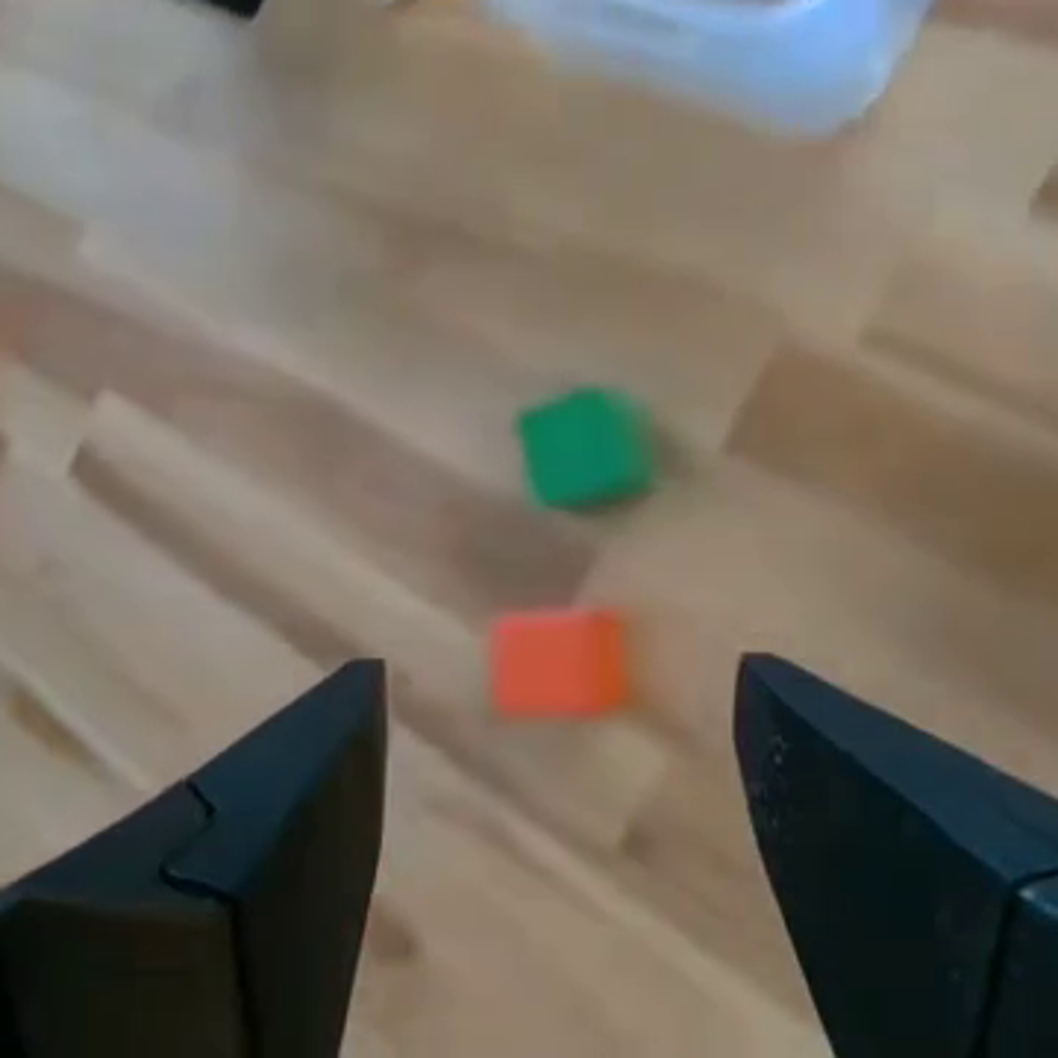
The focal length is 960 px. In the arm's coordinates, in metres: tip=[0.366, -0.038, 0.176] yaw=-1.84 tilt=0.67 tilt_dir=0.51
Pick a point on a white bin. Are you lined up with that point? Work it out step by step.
White bin: pixel (789, 60)
Where the gripper would land, going straight down: (838, 653)
Error right in the picture ≈ 0.003 m
Error up in the picture ≈ 0.145 m
Picture right, in the arm's axes = (cos(yaw), sin(yaw)) = (cos(-1.84), sin(-1.84)) = (-0.266, -0.964)
Picture up, in the arm's axes = (-sin(yaw), cos(yaw)) = (0.964, -0.266)
Move = error right · picture right + error up · picture up = 0.003 · (-0.266, -0.964) + 0.145 · (0.964, -0.266) = (0.139, -0.041) m
Goal = tip + move = (0.366, -0.038) + (0.139, -0.041) = (0.505, -0.079) m
Length of the move = √(0.139² + (-0.041)²) = 0.145 m
Lined up (within 0.02 m)? 0.145 ≥ 0.02, so no
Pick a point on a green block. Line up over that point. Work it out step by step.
Green block: pixel (586, 436)
Where the gripper would land, going straight down: (838, 653)
Error right in the picture ≈ -0.062 m
Error up in the picture ≈ 0.062 m
Picture right, in the arm's axes = (cos(yaw), sin(yaw)) = (cos(-1.84), sin(-1.84)) = (-0.266, -0.964)
Picture up, in the arm's axes = (-sin(yaw), cos(yaw)) = (0.964, -0.266)
Move = error right · picture right + error up · picture up = -0.062 · (-0.266, -0.964) + 0.062 · (0.964, -0.266) = (0.076, 0.043) m
Goal = tip + move = (0.366, -0.038) + (0.076, 0.043) = (0.442, 0.005) m
Length of the move = √(0.076² + 0.043²) = 0.087 m
Lined up before moving (within 0.02 m)? 0.087 ≥ 0.02, so no
